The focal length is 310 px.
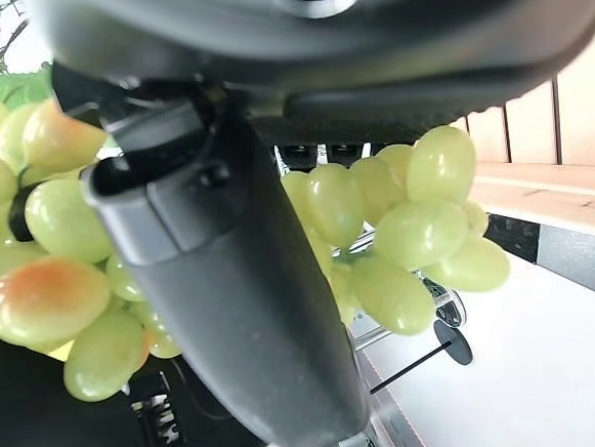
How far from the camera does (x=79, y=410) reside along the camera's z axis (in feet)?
0.364

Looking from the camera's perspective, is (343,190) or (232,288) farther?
(343,190)

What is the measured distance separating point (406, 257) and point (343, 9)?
0.236 ft

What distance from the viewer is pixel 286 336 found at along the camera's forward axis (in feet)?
0.236

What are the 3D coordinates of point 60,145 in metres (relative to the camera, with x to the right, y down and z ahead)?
(-0.075, -0.025, 0.101)

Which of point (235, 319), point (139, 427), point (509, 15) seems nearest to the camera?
point (509, 15)

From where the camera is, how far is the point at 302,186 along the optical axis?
0.106 metres

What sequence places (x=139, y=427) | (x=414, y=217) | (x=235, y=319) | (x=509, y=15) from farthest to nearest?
(x=139, y=427) > (x=414, y=217) > (x=235, y=319) > (x=509, y=15)

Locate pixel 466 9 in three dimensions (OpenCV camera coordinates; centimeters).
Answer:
(2.4, -3.0, 4.4)

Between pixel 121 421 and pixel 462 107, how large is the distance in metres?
0.160

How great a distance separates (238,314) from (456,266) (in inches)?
2.85

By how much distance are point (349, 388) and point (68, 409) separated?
0.330 ft

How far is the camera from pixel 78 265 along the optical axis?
9.1 centimetres

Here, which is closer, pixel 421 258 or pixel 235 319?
pixel 235 319

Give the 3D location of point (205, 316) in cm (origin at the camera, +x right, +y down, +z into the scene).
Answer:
(-2.0, 2.0, 6.6)

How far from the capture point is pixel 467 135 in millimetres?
90

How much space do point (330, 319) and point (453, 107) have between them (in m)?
0.058

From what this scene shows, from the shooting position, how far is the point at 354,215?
0.334 feet

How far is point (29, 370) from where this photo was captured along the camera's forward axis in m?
0.101

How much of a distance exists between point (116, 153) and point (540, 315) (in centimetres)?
140.1

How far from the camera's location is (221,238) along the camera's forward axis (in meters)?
0.060

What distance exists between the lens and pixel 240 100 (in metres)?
0.062
